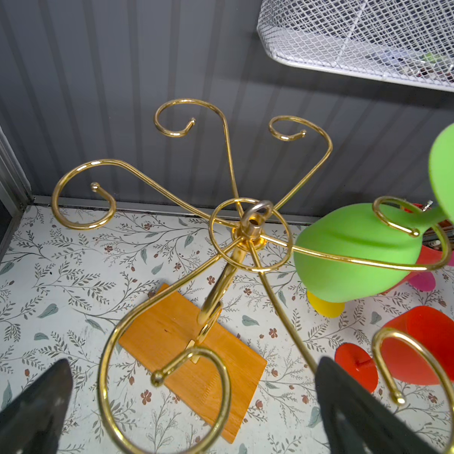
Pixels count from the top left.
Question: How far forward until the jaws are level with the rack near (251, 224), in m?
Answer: about 0.09m

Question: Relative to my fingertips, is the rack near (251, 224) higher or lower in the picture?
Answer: higher

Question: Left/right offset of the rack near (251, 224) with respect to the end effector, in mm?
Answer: 40mm to the right

